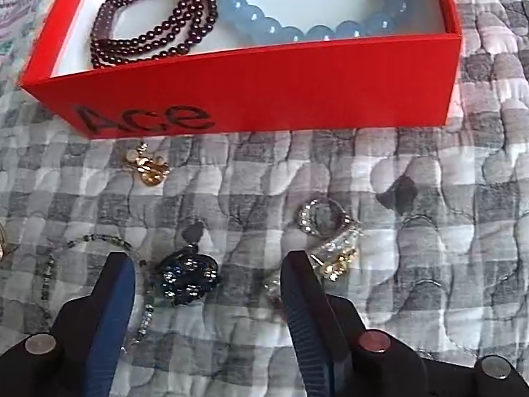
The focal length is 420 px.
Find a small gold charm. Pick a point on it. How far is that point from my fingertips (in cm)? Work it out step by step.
Where the fingertips would meet: pixel (214, 272), depth ≈ 12.9 cm
Small gold charm: pixel (147, 166), depth ≈ 20.0 cm
Forward = object depth - fingertip depth = 20.0 - 12.9 = 7.1 cm
Right of the fingertips ≈ -3.2 cm
Down from the fingertips ≈ -3.2 cm
Total distance = √(forward² + right² + down²) = √(7.1² + (-3.2)² + (-3.2)²) = 8.4 cm
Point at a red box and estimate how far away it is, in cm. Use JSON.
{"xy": [276, 84], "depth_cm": 14.9}
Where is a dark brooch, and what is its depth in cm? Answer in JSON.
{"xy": [188, 275], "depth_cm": 15.6}
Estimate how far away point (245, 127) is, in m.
0.185
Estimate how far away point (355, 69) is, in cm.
13.3
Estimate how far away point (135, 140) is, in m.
0.214
